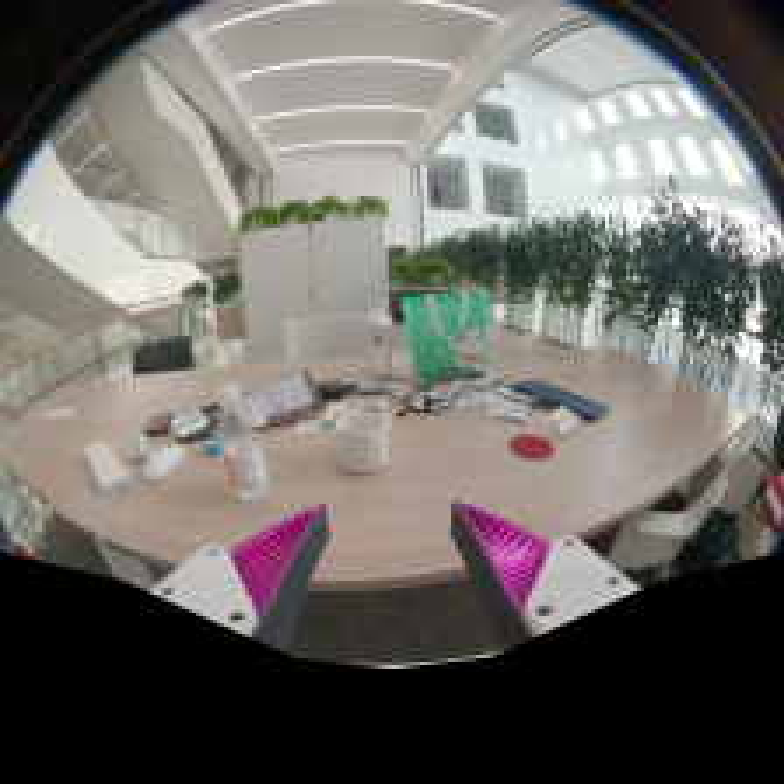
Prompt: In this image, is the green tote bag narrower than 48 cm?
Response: Yes.

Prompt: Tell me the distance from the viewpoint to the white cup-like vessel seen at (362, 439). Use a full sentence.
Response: The camera is separated from the white cup-like vessel seen at (362, 439) by 45.4 cm.

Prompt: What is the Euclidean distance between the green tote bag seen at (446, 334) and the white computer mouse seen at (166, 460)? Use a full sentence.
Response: The green tote bag seen at (446, 334) and the white computer mouse seen at (166, 460) sit about 76.8 cm from each other.

